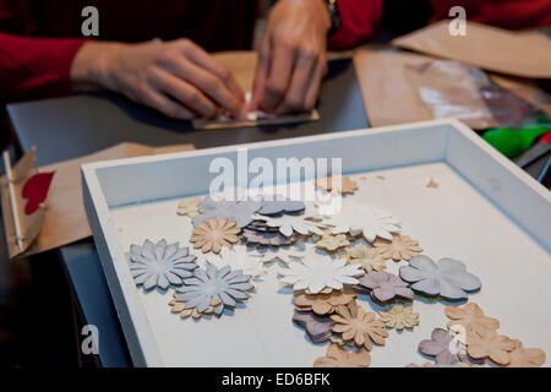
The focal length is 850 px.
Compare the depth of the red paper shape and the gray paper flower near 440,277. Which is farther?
red paper shape
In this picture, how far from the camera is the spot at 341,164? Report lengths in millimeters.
677
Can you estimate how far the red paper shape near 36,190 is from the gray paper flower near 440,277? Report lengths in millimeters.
323
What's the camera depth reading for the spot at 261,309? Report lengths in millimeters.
562
